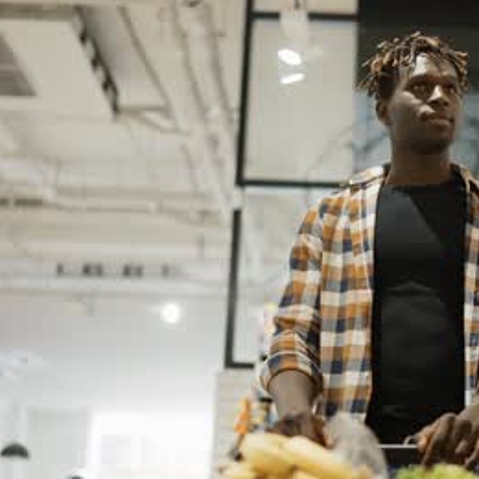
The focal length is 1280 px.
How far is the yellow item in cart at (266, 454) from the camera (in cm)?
139.2
